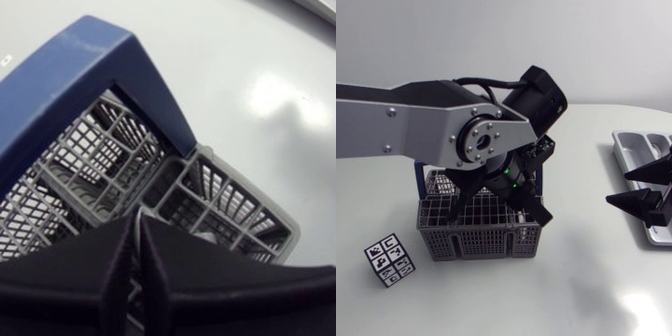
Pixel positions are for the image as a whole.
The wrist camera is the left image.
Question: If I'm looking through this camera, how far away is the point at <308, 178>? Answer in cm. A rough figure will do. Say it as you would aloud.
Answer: twenty-four centimetres

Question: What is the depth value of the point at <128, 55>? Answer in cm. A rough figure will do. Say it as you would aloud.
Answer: six centimetres

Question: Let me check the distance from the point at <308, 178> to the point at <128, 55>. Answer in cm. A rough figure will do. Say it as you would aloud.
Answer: twenty-three centimetres

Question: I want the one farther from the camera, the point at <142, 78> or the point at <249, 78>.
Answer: the point at <249, 78>

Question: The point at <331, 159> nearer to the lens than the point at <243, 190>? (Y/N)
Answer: N

